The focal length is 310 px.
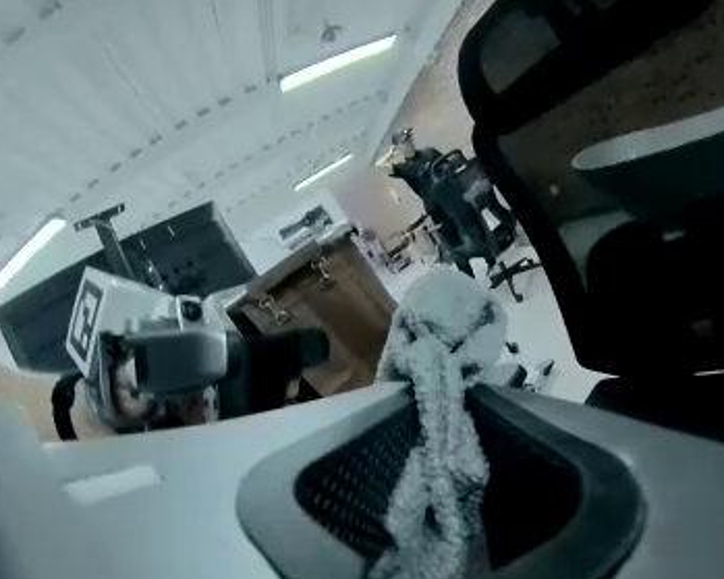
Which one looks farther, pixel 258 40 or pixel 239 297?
pixel 258 40

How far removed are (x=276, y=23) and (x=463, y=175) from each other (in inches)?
79.37

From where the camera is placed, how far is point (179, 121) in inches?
105.53

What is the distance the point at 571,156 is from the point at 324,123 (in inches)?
178.53

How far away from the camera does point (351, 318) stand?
0.720 m

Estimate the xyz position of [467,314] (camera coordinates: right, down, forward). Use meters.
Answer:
(0.038, 0.010, 0.112)

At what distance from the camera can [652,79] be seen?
20.7 cm

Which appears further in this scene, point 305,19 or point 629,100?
point 305,19

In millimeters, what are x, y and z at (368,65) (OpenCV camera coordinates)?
(-61, -2737, 3319)

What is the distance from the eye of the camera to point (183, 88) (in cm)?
229.5

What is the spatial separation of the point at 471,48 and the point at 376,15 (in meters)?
3.147

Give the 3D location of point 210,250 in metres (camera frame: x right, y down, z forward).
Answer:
(-0.793, -0.182, 1.641)

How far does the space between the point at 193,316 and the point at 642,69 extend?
0.545 m

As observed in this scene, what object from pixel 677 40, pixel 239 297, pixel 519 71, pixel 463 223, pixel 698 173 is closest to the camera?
pixel 677 40

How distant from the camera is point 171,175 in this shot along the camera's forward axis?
11.295 feet

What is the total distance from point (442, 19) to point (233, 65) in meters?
2.110

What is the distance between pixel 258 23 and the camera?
1.993m

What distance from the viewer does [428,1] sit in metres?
2.444

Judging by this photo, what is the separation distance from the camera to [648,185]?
10.94 inches

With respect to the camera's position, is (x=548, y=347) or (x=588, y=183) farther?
(x=548, y=347)

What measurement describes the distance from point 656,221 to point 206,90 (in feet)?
10.838

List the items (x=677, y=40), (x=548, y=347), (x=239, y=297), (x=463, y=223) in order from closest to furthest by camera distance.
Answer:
(x=677, y=40) < (x=239, y=297) < (x=548, y=347) < (x=463, y=223)

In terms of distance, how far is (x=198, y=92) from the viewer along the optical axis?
243.8cm
